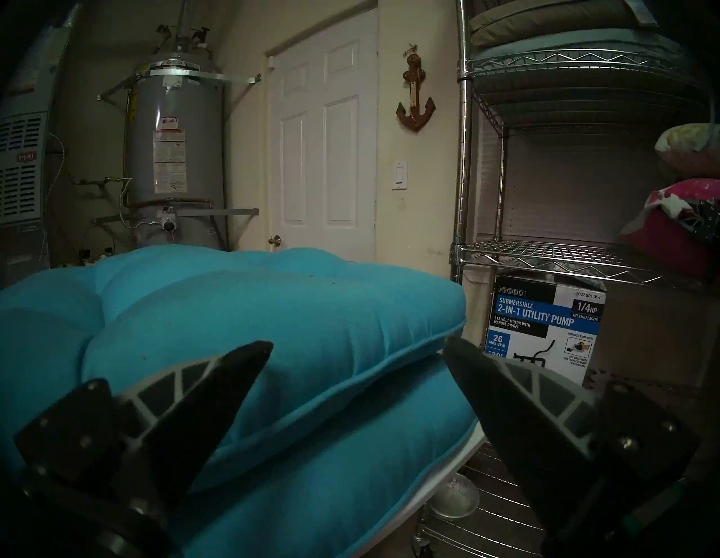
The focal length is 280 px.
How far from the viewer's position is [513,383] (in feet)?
0.243

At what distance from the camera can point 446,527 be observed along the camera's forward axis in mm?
684

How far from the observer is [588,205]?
808 millimetres

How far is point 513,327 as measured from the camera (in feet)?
1.720

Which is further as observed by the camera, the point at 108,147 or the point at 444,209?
the point at 108,147

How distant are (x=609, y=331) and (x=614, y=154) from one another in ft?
1.875

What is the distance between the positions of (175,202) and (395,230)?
1.280m

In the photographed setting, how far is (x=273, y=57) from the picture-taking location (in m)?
1.464

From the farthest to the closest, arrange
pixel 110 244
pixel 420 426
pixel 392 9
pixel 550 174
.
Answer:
pixel 110 244, pixel 392 9, pixel 550 174, pixel 420 426

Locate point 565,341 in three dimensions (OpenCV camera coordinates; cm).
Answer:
(38.7, 11.9, 46.5)

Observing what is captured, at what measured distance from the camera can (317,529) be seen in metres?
0.137

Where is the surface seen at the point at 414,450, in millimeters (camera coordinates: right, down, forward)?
(46, 142, 212)

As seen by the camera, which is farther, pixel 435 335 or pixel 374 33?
pixel 374 33

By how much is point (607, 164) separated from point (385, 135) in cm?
82.9

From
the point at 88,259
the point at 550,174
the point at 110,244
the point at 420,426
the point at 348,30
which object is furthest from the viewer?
the point at 110,244

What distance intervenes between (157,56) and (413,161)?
174.4cm

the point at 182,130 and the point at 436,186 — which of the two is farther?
the point at 182,130

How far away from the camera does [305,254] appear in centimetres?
41.1

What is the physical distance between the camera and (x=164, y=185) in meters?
1.443

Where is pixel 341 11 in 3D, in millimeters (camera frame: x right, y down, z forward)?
(-83, -1294, 1121)

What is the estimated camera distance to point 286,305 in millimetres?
161

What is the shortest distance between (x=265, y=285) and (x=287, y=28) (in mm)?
1884
